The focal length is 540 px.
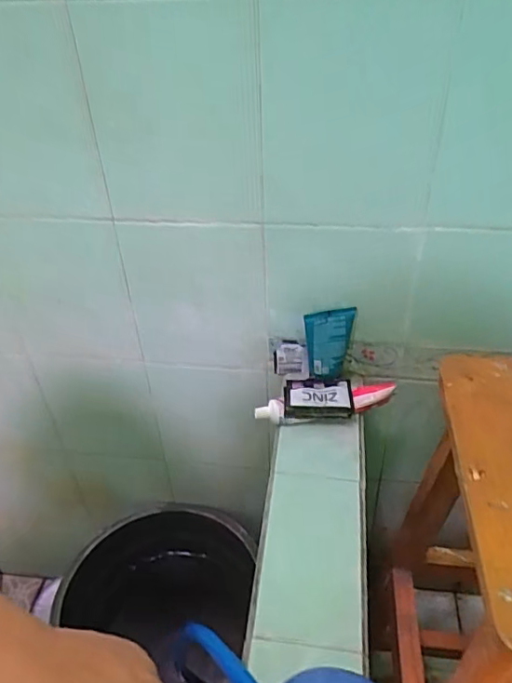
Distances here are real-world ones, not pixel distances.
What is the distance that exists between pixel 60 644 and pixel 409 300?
55.1 cm

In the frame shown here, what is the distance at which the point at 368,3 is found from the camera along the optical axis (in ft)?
1.70

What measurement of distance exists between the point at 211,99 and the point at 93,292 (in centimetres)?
35.2

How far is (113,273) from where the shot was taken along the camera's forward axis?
2.593 feet

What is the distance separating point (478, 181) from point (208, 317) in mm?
412

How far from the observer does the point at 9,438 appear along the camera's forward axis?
1.07m

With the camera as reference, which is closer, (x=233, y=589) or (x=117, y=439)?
(x=117, y=439)

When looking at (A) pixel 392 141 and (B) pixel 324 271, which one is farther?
(B) pixel 324 271

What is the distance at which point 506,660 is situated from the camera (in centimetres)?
40.7

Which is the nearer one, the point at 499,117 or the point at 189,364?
the point at 499,117

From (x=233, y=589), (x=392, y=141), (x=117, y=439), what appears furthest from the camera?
(x=233, y=589)

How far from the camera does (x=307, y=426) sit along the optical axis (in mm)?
735

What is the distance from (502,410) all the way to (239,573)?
82.8 cm

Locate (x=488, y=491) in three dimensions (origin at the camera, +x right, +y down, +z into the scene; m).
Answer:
(0.188, 0.122, 0.433)

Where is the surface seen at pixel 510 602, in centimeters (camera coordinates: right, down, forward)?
(17.2, 17.7, 36.2)

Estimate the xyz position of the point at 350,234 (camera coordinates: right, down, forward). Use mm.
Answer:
(117, -132, 662)

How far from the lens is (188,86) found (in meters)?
0.60

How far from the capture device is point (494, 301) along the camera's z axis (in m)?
0.70

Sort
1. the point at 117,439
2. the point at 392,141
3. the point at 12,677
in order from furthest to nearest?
the point at 117,439 > the point at 392,141 > the point at 12,677

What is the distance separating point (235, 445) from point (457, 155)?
0.60m

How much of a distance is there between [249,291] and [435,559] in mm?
467

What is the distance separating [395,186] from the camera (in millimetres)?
738

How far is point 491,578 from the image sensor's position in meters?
0.37
